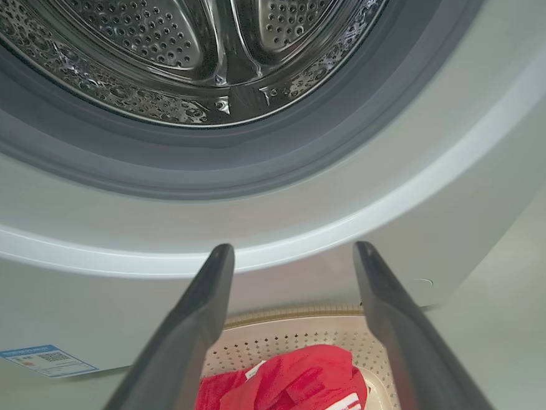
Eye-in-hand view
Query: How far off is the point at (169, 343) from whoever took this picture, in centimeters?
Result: 6.9 centimeters, roughly.
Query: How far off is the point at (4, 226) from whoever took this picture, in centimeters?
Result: 21.1 centimeters, roughly.
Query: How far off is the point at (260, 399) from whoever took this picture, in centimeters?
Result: 28.2 centimeters, roughly.
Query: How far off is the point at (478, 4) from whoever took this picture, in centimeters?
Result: 14.8 centimeters, roughly.
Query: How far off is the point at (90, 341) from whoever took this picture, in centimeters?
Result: 32.8 centimeters, roughly.
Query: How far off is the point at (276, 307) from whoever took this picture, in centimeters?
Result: 32.2 centimeters, roughly.
